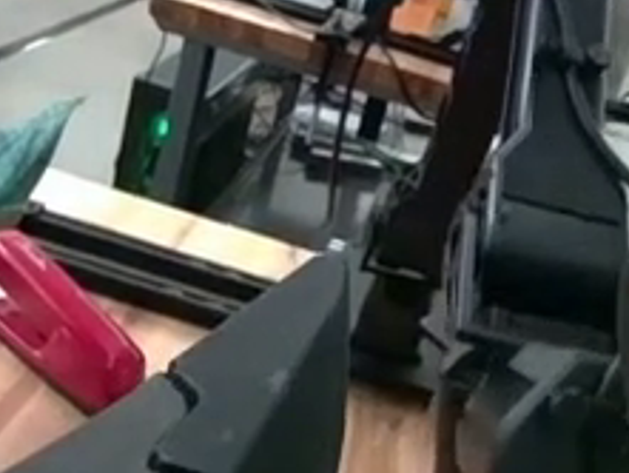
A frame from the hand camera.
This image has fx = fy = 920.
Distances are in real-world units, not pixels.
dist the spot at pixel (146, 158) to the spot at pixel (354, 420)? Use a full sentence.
Going straight from the spot at pixel (146, 158) to the spot at pixel (354, 420) covers 66.4 inches.
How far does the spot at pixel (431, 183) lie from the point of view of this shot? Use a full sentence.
The spot at pixel (431, 183) is at a depth of 26.9 inches.
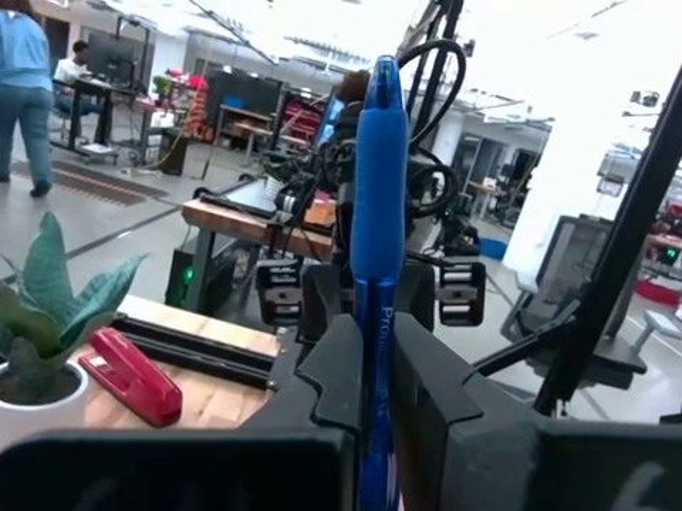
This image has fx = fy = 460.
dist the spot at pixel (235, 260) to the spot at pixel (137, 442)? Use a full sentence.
Going straight from the spot at pixel (235, 260) to the spot at pixel (137, 442) covers 99.6 inches.
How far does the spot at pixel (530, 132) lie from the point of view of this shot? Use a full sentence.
The spot at pixel (530, 132) is at a depth of 202.9 inches.
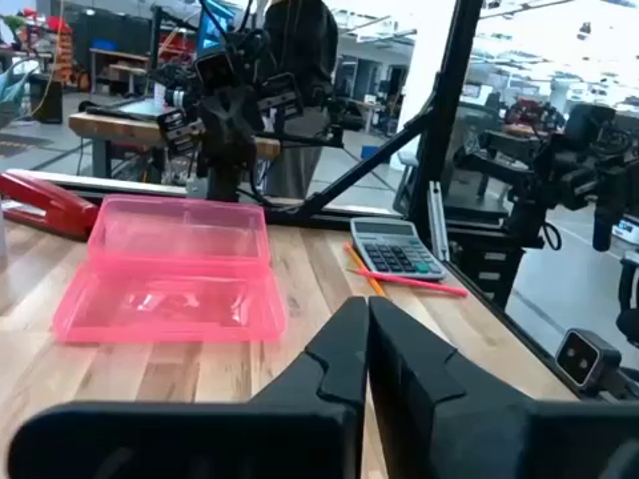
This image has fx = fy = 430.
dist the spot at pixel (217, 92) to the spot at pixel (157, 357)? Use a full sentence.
Going straight from the spot at pixel (217, 92) to the spot at pixel (157, 357) covers 15.4 inches.
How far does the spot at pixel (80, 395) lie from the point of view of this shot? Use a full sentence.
The spot at pixel (80, 395) is at a depth of 13.0 inches.
